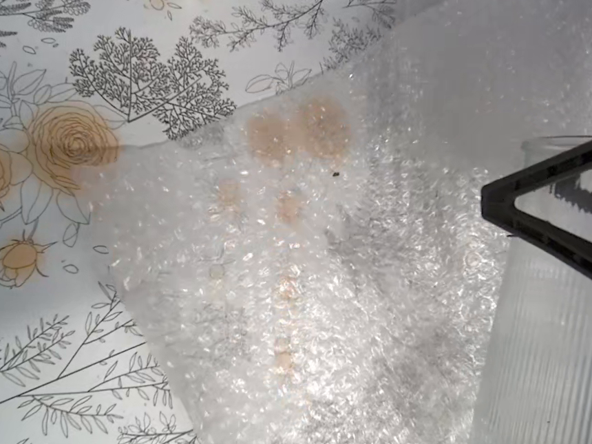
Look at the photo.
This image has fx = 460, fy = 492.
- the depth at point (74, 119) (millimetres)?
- 218 mm
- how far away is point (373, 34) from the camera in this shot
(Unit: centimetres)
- 33.2 cm
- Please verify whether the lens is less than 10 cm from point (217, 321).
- no
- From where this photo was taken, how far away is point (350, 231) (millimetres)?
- 287 mm
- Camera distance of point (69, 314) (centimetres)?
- 20.0 cm
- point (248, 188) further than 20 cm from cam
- yes
